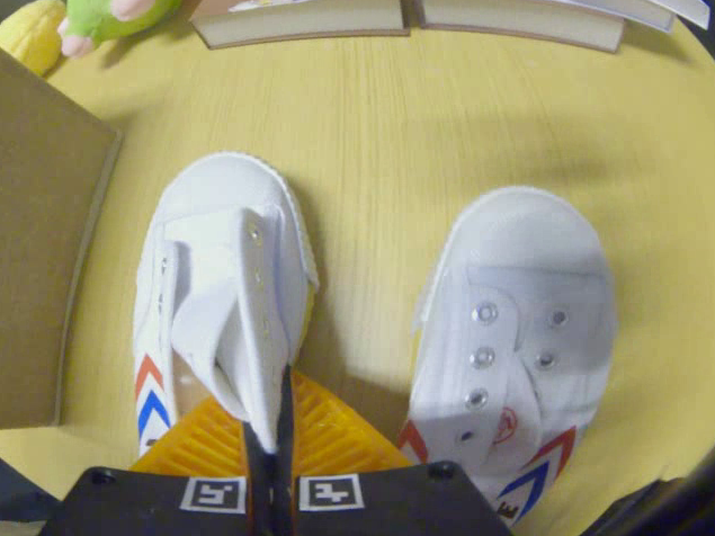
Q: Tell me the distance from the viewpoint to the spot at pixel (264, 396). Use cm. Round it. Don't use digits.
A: eleven centimetres
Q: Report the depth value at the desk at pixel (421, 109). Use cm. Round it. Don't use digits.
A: twenty centimetres
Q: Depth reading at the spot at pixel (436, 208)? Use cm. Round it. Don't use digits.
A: nineteen centimetres
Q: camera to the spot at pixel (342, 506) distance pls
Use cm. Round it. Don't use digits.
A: six centimetres
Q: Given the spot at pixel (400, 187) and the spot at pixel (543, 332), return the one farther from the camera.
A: the spot at pixel (400, 187)
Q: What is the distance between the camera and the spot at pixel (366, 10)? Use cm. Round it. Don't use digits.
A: twenty centimetres
